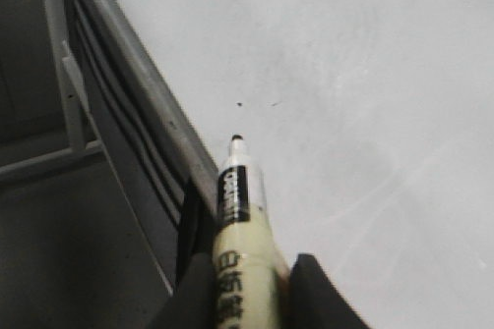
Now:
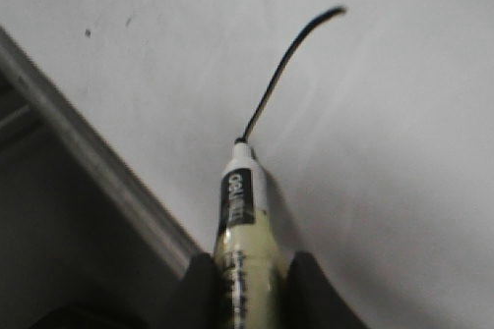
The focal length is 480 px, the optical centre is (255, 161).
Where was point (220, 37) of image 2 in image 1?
[342, 129]
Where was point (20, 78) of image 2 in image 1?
[170, 120]
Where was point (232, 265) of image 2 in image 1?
moved
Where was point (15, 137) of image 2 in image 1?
[34, 179]
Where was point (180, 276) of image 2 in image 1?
hidden
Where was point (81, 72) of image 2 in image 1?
[224, 127]
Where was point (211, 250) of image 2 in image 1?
hidden
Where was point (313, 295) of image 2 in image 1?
on the gripper
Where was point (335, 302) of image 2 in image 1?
on the gripper
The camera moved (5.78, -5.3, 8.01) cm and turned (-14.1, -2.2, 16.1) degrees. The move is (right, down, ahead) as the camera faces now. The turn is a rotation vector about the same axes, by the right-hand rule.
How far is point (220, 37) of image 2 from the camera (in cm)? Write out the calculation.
Match in image 1: (342, 129)
Lens distortion: small
With the camera's turn undone = (342, 129) rotated by (14.1, 2.2, -16.1) degrees = (336, -21)
Disparity in x = 336 - 220 = 116 px
Pixels from centre = 336 - 255 = 81 px
Depth = (focal length · move right - pixels from centre · move ahead) / disparity = (480 · 5.78 - 81 · 8.01) / 116 = (2774.4 - 648.81) / 116 = 2125.59 / 116 = 18.3 cm
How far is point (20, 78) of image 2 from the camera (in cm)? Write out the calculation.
Match in image 1: (170, 120)
Lens distortion: small
With the camera's turn undone = (170, 120) rotated by (14.1, 2.2, -16.1) degrees = (160, 23)
Disparity in x = 160 - 20 = 140 px
Pixels from centre = 160 - 255 = -95 px
Depth = (focal length · move right - pixels from centre · move ahead) / disparity = (480 · 5.78 - (-95) · 8.01) / 140 = (2774.4 - (-760.95)) / 140 = 3535.35 / 140 = 25.3 cm
